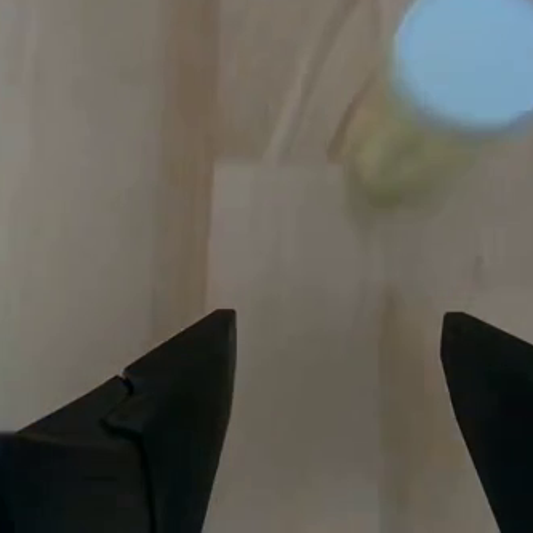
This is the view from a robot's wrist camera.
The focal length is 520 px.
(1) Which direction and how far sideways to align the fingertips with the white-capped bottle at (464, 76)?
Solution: Right 16 mm.
